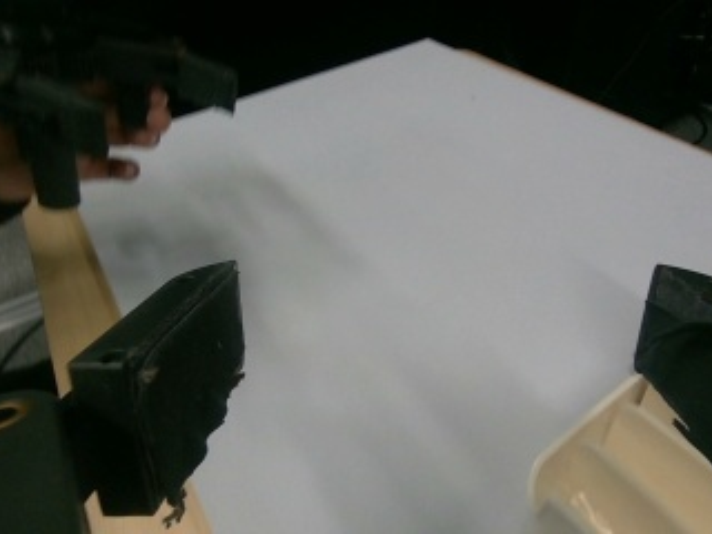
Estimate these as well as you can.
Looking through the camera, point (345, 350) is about 12.3 inches away.
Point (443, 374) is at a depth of 11.4 inches.
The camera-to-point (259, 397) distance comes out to 11.6 inches.
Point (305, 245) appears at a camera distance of 15.4 inches.
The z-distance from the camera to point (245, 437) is 10.8 inches.
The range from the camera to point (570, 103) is 20.4 inches.
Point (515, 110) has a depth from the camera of 20.4 inches.
